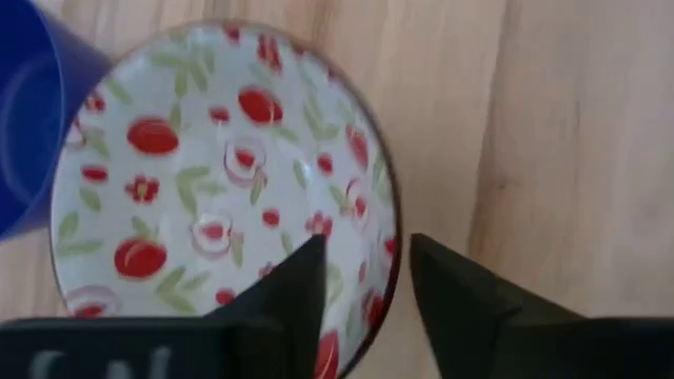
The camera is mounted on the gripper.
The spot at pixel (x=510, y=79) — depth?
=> 136 mm
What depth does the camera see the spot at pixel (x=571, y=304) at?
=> 130 mm
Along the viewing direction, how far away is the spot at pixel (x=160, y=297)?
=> 135 mm
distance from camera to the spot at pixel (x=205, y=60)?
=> 114 mm
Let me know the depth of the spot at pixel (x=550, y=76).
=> 133 mm
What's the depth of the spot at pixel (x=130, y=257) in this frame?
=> 133 mm
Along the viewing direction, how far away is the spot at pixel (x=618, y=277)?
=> 127 mm
